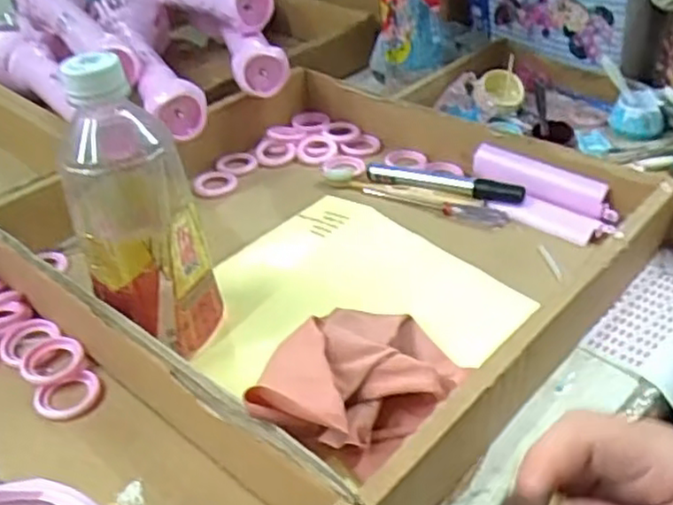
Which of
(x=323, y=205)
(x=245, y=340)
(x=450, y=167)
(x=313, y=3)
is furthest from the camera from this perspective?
(x=313, y=3)

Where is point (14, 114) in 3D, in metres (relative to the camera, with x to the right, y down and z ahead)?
(-0.290, -0.124, 0.633)

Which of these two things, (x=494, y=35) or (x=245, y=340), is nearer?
(x=245, y=340)

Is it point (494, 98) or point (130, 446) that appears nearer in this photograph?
point (130, 446)

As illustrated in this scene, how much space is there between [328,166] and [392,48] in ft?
0.488

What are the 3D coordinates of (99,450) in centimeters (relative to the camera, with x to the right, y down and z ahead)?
(-13.0, 10.9, 38.7)

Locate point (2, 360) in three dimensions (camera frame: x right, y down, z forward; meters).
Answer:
(-0.212, 0.068, 0.445)

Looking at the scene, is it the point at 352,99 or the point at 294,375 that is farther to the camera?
the point at 352,99

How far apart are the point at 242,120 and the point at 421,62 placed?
18.8cm

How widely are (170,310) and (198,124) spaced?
8.35 inches

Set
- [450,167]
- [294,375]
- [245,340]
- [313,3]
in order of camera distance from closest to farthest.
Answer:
[294,375] < [245,340] < [450,167] < [313,3]

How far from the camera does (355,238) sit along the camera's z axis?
51.8cm

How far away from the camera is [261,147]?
648mm

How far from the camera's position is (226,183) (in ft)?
2.004

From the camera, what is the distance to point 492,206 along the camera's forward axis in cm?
55.1

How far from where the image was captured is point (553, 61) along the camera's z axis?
719 mm

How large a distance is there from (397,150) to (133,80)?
0.242m

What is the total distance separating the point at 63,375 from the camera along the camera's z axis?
1.414 ft

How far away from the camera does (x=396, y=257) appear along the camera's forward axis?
1.643 feet

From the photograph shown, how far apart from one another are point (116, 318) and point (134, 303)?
0.042ft

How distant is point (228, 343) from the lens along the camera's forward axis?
0.451m

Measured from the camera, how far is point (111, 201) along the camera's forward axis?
0.421 m

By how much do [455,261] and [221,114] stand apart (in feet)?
0.867
